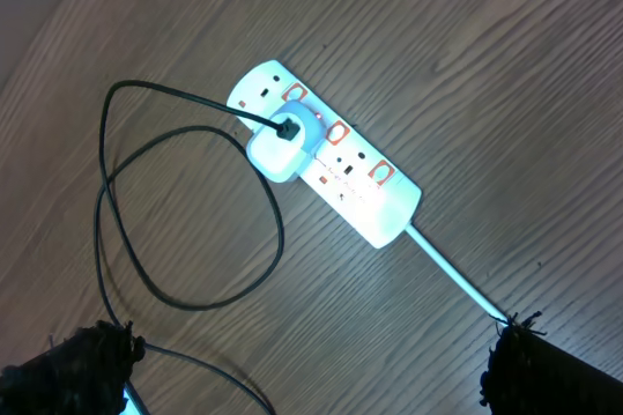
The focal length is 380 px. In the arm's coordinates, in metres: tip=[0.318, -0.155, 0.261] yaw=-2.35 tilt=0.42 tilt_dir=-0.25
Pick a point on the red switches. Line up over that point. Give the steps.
Red switches: pixel (336, 136)
Going straight down, the gripper lands at: (378, 228)
Offset right in the picture ≈ -0.039 m
Offset up in the picture ≈ 0.082 m
Picture right, in the arm's axes = (cos(yaw), sin(yaw)) = (cos(-2.35), sin(-2.35)) = (-0.703, -0.711)
Picture up, in the arm's axes = (-sin(yaw), cos(yaw)) = (0.711, -0.703)
Move = offset right × picture right + offset up × picture up = -0.039 × (-0.703, -0.711) + 0.082 × (0.711, -0.703) = (0.086, -0.030) m
Target = tip + move = (0.318, -0.155) + (0.086, -0.030) = (0.404, -0.185) m
Length of the move = √(0.086² + (-0.030)²) = 0.091 m
Lined up before moving (within 0.02 m)? 0.091 ≥ 0.02, so no
